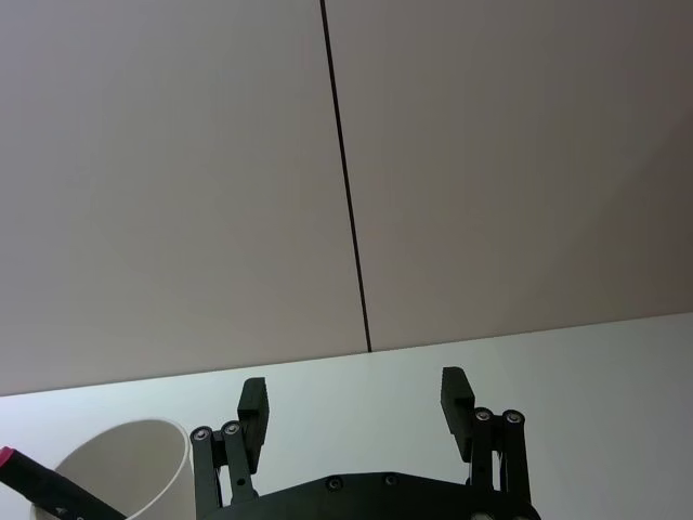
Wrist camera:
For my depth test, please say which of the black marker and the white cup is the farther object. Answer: white cup
